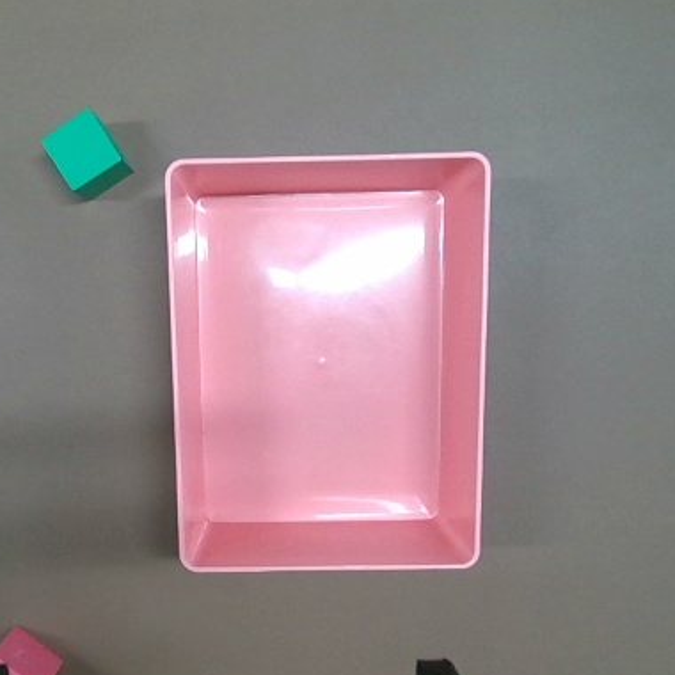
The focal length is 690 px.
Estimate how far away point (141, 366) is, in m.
0.633
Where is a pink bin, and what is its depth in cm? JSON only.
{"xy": [327, 164], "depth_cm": 51.7}
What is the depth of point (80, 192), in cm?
58.1
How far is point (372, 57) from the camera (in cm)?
58.2
